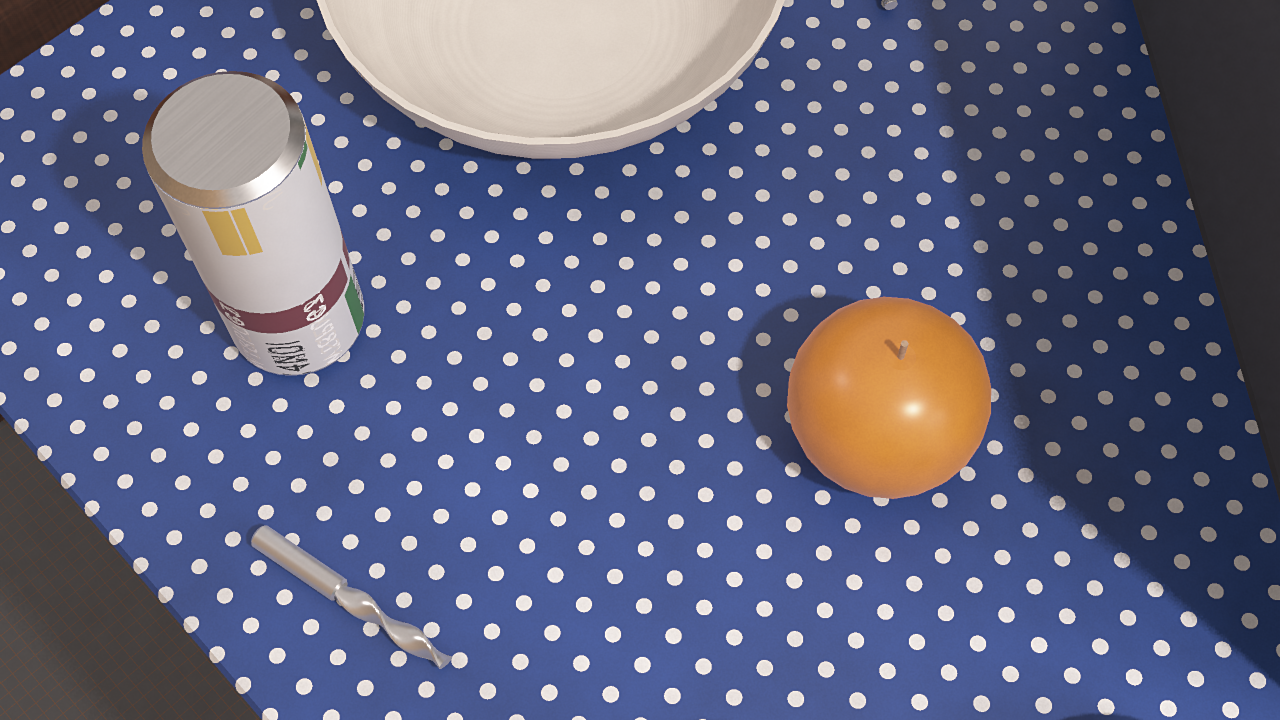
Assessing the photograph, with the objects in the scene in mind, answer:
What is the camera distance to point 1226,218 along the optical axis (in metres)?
0.633

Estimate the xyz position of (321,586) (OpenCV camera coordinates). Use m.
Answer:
(-0.116, 0.082, 0.610)

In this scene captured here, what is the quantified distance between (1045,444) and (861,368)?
102 mm

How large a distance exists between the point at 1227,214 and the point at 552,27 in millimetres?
288

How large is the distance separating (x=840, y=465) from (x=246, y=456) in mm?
226

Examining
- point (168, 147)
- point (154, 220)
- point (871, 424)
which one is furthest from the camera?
point (154, 220)

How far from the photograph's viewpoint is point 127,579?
4.708ft

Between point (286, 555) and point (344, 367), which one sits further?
point (344, 367)

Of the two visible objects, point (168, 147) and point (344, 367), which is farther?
point (344, 367)

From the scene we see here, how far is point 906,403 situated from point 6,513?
43.30 inches

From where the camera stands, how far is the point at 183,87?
55.3 centimetres

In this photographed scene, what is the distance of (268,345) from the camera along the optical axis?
0.628 m

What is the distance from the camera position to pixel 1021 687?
600 mm

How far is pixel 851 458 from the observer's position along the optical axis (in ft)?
1.927

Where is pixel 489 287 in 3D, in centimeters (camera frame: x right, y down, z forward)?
(-6.0, -2.9, 67.2)

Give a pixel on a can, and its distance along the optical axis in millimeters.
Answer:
(256, 219), 549 millimeters

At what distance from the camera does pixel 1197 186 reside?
0.672m

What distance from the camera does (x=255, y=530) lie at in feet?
2.061
